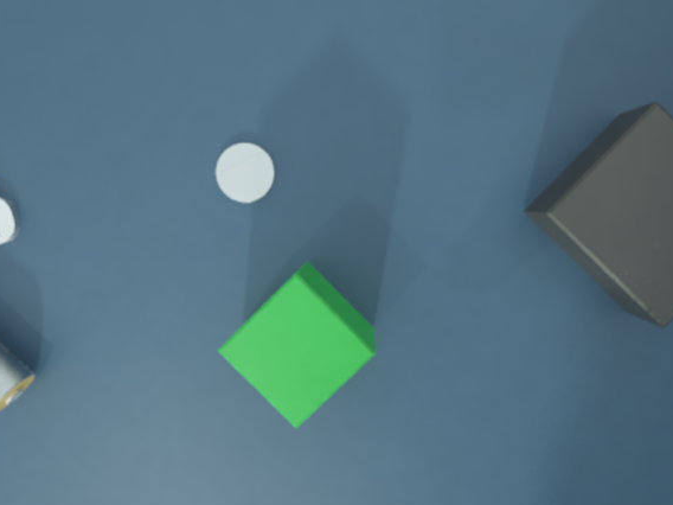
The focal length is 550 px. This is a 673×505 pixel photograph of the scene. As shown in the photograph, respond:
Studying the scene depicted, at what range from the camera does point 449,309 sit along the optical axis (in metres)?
0.218

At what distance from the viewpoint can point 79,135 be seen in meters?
0.219

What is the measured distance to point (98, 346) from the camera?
8.92 inches

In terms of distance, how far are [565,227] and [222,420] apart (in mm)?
152

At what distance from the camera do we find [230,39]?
0.212 metres

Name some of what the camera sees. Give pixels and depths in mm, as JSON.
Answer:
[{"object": "coin", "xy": [245, 172], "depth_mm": 215}, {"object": "block", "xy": [301, 345], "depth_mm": 184}]

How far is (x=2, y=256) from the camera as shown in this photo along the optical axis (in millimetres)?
225

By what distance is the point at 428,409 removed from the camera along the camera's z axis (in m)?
0.222

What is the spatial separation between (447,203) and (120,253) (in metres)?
0.131

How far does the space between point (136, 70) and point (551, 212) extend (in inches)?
6.39

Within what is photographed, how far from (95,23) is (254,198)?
90 mm

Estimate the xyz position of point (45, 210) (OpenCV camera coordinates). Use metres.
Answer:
(-0.115, -0.017, 0.222)

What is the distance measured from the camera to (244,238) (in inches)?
8.64

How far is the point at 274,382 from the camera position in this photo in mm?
185

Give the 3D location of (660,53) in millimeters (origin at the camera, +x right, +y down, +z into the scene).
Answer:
(121, -74, 205)
